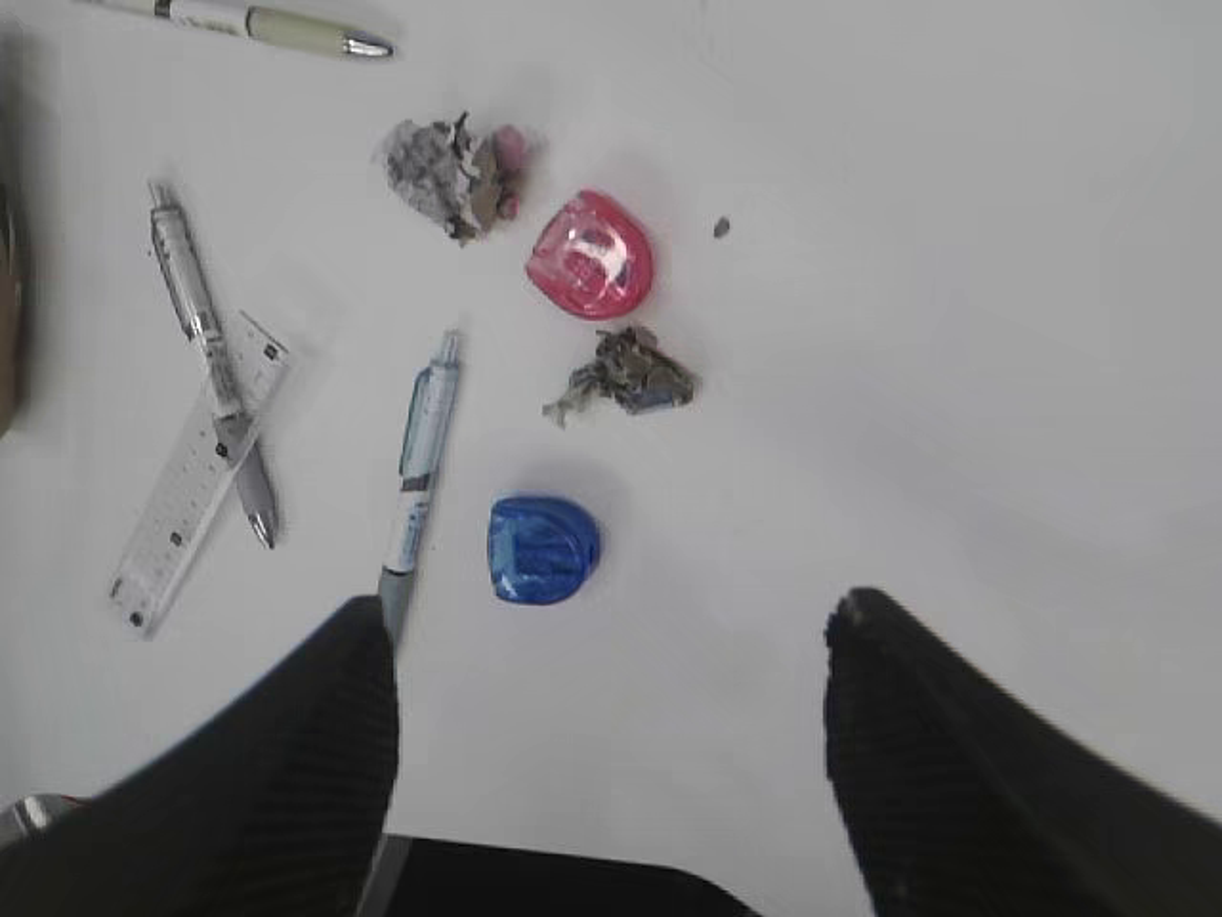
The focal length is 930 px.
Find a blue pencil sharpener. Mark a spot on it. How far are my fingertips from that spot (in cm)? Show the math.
Where the fingertips would meet: at (605, 618), depth ≈ 12.1 cm
Blue pencil sharpener: at (545, 545), depth ≈ 33.8 cm
Forward = object depth − fingertip depth = 33.8 − 12.1 = 21.7 cm
Right of the fingertips ≈ -2.4 cm
Down from the fingertips ≈ 1.9 cm
Total distance = √(forward² + right² + down²) = √(21.7² + (-2.4)² + 1.9²) = 21.9 cm
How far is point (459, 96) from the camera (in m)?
0.33
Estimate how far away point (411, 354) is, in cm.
35.7
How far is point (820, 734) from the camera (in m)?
0.34
